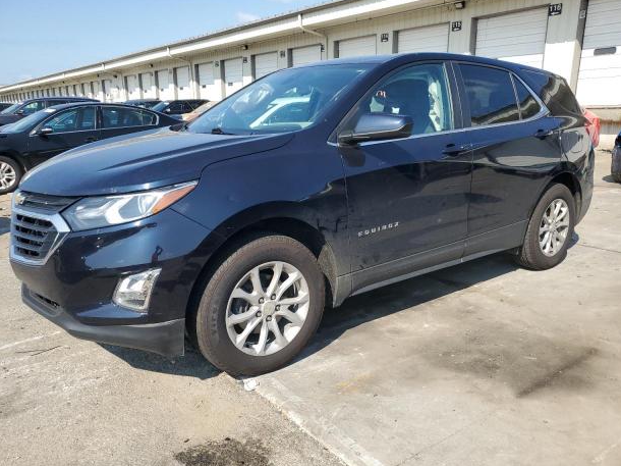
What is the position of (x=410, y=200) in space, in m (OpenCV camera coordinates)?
(0.64, -0.21, 3.34)

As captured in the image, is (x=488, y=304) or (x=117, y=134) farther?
(x=117, y=134)

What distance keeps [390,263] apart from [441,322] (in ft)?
2.19

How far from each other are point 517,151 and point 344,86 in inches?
64.0

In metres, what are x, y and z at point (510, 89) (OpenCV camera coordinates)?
(1.62, -1.16, 4.22)

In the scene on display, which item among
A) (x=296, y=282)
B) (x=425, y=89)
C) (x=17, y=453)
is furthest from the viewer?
(x=425, y=89)

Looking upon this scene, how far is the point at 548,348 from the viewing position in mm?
3278

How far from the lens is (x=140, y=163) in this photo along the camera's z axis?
2660mm

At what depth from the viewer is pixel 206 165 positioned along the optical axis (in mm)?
2649

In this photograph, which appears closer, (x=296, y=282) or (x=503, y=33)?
(x=296, y=282)

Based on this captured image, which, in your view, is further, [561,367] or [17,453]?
[561,367]

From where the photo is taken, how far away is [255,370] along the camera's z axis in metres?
2.93

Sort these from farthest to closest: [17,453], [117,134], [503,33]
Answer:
[503,33]
[117,134]
[17,453]

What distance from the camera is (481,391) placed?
2807 mm

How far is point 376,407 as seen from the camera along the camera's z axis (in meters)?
2.67

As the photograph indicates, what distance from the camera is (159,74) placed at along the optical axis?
3318 cm

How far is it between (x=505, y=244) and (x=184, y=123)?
8.96 feet

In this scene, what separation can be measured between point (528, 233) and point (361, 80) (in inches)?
83.8

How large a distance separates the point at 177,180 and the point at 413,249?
1.66 metres

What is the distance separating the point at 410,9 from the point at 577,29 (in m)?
5.06

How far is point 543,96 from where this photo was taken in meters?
4.48

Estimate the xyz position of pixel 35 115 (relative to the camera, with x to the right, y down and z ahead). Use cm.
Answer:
(-519, -221, 977)

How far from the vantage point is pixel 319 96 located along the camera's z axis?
3355 millimetres
